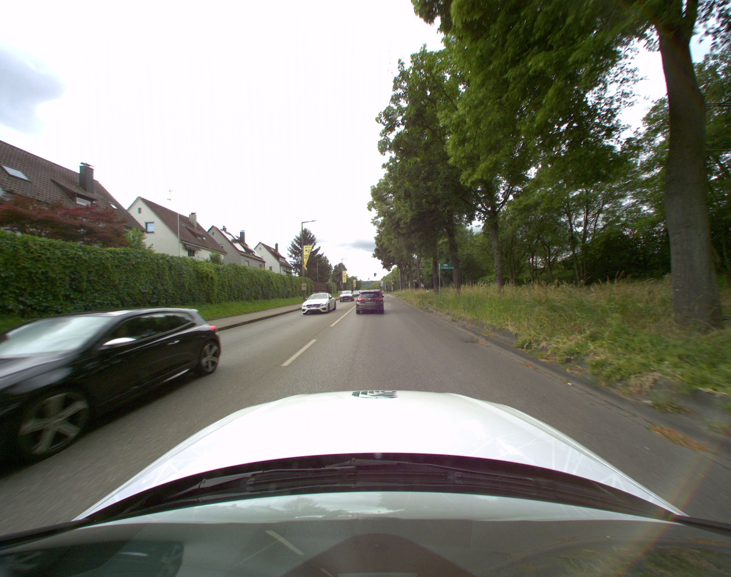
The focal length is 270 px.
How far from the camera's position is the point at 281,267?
6806cm

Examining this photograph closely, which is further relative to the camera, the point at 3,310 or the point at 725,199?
the point at 725,199

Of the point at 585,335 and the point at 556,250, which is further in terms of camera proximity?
the point at 556,250

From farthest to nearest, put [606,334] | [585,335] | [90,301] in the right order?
[90,301]
[585,335]
[606,334]

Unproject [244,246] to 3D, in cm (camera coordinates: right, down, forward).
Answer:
(-2416, -759, 5219)

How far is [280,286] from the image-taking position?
32.9 metres

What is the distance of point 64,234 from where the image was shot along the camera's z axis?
13790 millimetres

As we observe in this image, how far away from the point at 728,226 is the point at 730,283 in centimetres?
306

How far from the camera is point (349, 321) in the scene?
13.2 meters

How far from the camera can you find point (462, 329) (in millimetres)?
9810

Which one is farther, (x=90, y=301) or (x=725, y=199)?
(x=725, y=199)

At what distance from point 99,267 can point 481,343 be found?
15291 millimetres

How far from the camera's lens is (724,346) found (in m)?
4.03

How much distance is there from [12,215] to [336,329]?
15765mm

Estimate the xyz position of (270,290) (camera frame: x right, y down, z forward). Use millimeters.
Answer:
(-10743, 335, 29237)

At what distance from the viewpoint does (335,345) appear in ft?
24.7

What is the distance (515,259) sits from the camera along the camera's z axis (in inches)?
1476

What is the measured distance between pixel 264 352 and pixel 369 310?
32.6 ft

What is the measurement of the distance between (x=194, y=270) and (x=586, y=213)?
3253 cm

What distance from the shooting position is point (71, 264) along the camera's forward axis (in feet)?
34.4

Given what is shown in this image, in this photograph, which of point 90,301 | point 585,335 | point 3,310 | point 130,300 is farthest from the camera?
point 130,300

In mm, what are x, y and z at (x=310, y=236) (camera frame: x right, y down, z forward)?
(-13261, -11020, 60092)

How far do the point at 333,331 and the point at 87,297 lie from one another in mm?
10250
